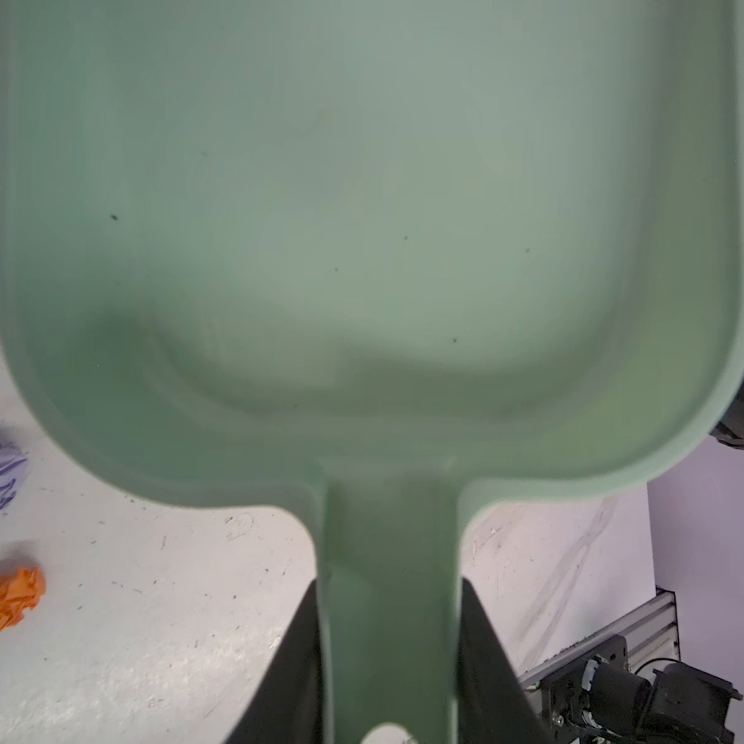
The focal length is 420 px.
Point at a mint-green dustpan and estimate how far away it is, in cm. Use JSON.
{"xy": [376, 236], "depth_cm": 9.8}
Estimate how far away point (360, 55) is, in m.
0.10
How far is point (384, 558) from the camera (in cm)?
7.3
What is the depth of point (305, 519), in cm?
7.2
